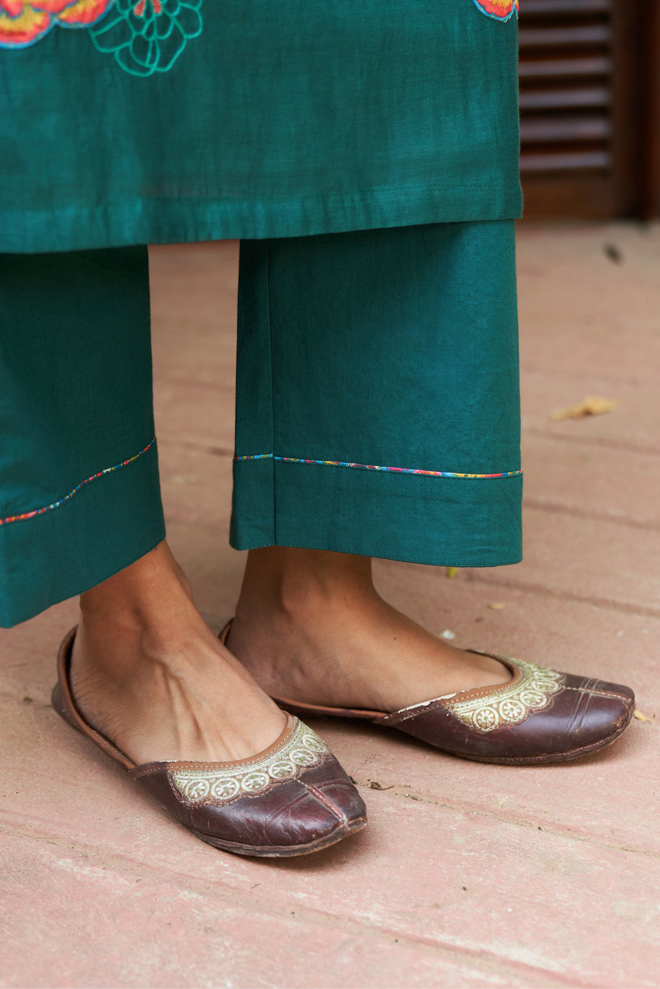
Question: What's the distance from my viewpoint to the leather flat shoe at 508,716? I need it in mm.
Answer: 871

